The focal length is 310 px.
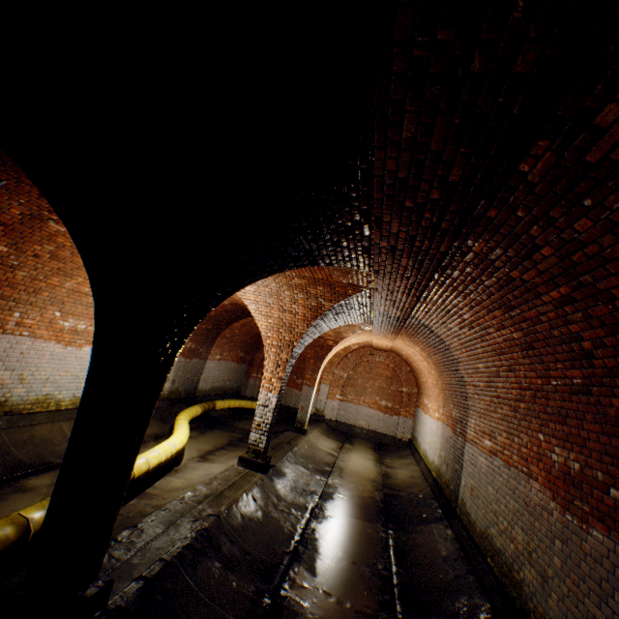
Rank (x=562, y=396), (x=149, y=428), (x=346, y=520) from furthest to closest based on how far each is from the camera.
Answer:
(x=149, y=428) → (x=346, y=520) → (x=562, y=396)

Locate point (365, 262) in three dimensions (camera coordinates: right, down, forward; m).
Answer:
(0.82, -0.69, 4.58)

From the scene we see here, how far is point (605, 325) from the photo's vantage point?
2660 mm

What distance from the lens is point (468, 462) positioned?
22.7 ft

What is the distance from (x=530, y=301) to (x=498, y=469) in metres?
3.60

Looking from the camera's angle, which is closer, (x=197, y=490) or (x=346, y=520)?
(x=197, y=490)

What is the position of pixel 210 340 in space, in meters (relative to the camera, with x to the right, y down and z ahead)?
(-4.33, 1.37, 13.53)

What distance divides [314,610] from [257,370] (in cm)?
1426

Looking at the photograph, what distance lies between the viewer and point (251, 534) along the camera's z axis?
5.23 metres

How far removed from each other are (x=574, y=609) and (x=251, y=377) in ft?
52.5

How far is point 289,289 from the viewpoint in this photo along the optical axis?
268 inches

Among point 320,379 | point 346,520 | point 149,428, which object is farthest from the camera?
point 320,379

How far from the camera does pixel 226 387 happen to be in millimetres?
16203

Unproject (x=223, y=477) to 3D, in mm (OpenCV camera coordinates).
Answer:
(-1811, 3550, 6547)

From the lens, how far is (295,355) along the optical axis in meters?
8.02

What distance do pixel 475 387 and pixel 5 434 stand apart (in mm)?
9822

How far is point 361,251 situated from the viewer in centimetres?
420

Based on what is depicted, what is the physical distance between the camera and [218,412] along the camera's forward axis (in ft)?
45.2

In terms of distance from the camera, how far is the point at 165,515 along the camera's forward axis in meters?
4.73

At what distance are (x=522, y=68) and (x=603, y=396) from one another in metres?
3.13

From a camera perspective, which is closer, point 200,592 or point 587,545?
point 587,545

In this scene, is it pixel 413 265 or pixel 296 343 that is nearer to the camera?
pixel 413 265

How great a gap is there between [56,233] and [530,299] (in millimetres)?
7727
